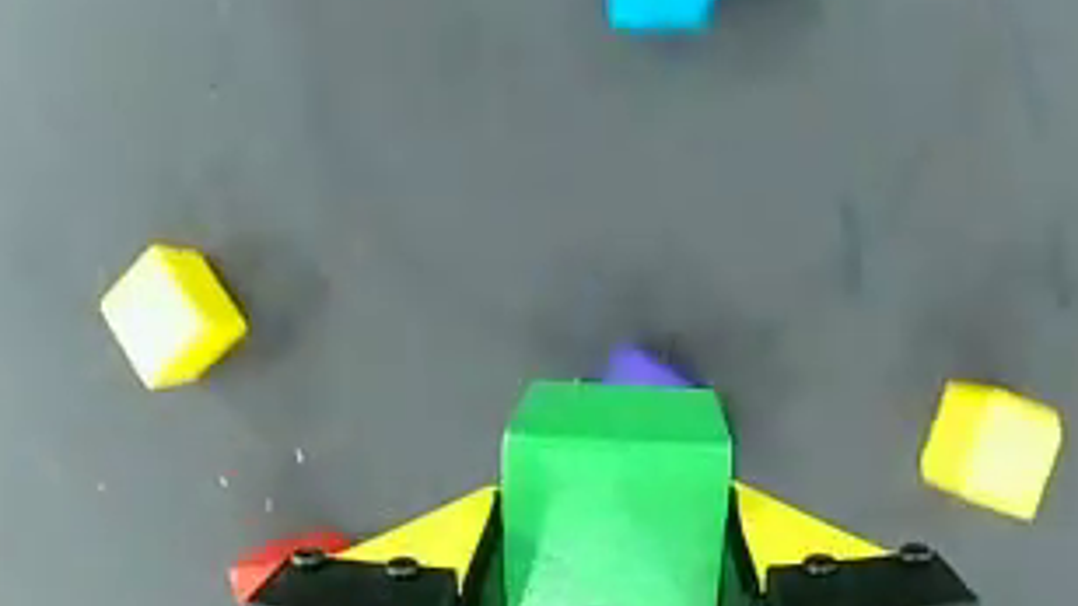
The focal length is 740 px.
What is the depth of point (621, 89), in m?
0.233
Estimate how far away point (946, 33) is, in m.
0.243
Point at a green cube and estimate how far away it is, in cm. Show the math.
Position in the image: (621, 509)
Endpoints: (497, 500), (725, 513)
Apparent size = sqrt((725 - 497)^2 + (513 - 500)^2) = 228 px
True size ≈ 3.1 cm
Distance = focal length * true size / apparent size = 740 * 3.1 / 228 = 10.1 cm
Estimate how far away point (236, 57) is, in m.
0.226
